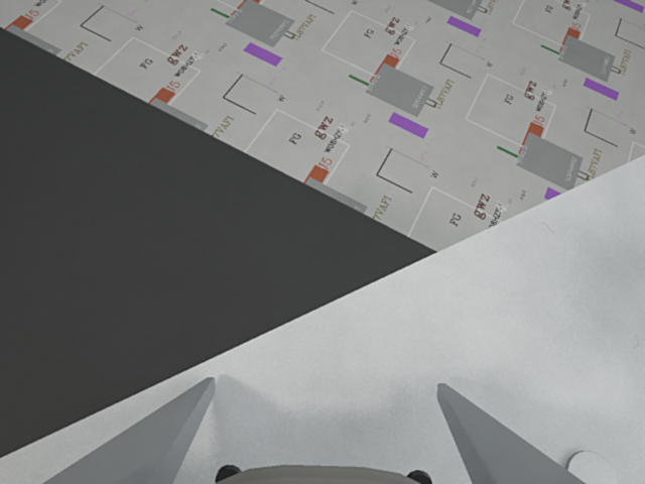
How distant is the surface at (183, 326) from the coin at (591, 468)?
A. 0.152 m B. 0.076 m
A. 0.152 m
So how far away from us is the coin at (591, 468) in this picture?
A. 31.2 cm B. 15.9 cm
B. 15.9 cm
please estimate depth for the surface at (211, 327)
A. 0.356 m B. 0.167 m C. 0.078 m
B. 0.167 m
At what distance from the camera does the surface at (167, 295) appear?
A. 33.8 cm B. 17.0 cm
B. 17.0 cm
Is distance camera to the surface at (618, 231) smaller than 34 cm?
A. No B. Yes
B. Yes
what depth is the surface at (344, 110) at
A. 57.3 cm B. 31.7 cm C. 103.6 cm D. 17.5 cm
C. 103.6 cm
